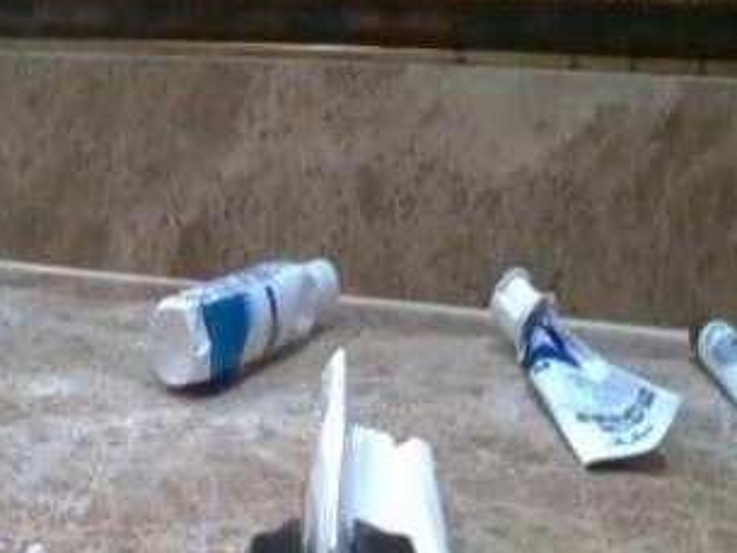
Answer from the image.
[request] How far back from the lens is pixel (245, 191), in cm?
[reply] 54.9
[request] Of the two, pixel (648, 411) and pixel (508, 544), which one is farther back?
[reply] pixel (648, 411)
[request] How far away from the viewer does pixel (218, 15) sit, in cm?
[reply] 53.3
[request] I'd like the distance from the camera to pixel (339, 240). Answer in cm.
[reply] 54.6
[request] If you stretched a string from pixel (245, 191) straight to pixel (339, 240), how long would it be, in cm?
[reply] 7.1
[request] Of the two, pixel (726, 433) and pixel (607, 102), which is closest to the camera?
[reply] pixel (726, 433)
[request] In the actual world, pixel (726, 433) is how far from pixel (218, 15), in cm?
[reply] 35.9
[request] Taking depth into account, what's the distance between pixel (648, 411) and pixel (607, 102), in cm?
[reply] 19.3
